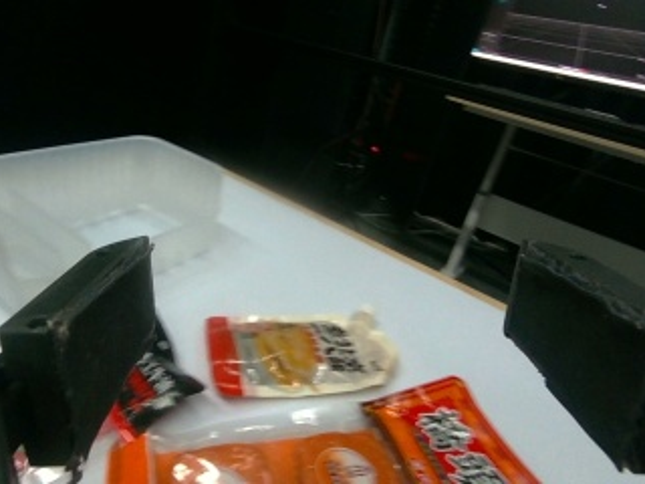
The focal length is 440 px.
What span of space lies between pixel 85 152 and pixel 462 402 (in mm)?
436

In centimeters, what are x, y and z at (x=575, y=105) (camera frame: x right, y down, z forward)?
(82.6, -44.8, 150.5)

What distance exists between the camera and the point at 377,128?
7.149 feet

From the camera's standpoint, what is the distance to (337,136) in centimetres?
168.2

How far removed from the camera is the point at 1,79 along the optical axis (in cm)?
100.7

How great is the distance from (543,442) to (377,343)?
146 millimetres

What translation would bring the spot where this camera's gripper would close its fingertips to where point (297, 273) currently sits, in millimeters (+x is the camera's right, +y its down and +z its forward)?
(-28, 29, 381)

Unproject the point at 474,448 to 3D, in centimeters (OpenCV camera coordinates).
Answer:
(10.5, 14.4, 31.4)

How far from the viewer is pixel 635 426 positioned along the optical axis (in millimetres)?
69

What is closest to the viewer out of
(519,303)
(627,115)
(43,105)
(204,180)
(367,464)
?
(519,303)

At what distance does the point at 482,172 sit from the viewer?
7.004 ft

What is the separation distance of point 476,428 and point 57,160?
45.3 centimetres

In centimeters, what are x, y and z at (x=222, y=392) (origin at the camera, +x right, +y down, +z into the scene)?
(-7.2, 10.8, 31.0)

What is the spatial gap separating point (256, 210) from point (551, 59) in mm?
1331

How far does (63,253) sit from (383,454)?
294mm

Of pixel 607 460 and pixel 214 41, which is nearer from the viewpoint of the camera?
pixel 607 460

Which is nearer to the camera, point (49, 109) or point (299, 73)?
point (49, 109)

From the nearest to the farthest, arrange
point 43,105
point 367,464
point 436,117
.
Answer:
point 367,464 → point 43,105 → point 436,117

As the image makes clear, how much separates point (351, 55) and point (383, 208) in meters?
1.143

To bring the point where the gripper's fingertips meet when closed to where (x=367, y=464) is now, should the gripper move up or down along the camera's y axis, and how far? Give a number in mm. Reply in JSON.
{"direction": "down", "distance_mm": 132}

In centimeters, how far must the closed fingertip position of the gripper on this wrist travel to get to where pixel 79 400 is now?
6.3

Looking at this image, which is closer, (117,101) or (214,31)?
(117,101)

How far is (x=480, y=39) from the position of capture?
156.3cm

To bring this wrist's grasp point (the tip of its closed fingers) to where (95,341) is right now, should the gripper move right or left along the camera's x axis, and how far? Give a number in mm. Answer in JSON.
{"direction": "left", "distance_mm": 36}

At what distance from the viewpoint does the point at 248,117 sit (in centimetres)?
167.0

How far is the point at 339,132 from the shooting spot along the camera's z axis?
65.99 inches

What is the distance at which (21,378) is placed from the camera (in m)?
0.060
